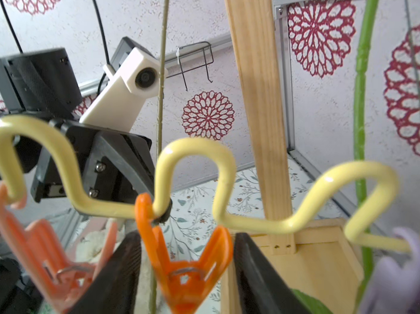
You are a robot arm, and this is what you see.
Expressed in the hand's own frame, the displacement to the orange clothespin at column 182, row 269 is 2 mm left, 1 mm down and 10 mm back.
